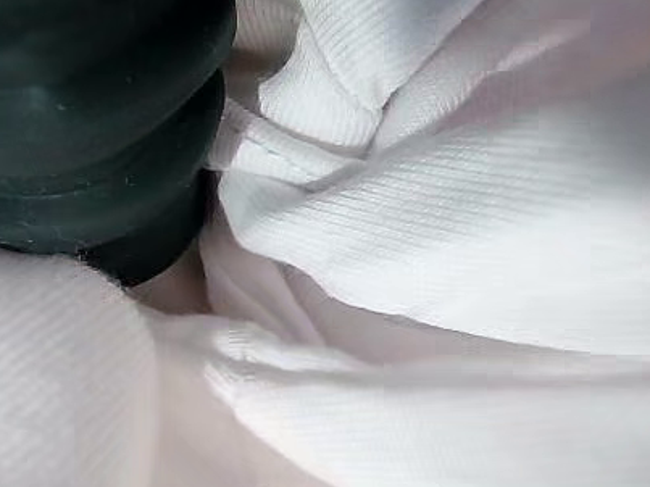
How far does pixel <321, 379> lie from the point of view of this shot?
2.7 in
If you stretched a string from pixel <328, 226> straight to pixel <337, 465>, how long would it be?
1.3 in
In this picture, how far from the camera is pixel <262, 362>?
2.9 in
Quick one: depth of pixel <376, 449>?
2.6 in
Tell me the distance from the camera to pixel <337, 465>.
2.7 in
Can you tell how far pixel <328, 226> is from the camera?
2.6 in
Along the viewing direction, how far away is pixel <229, 286>?
3.3 in
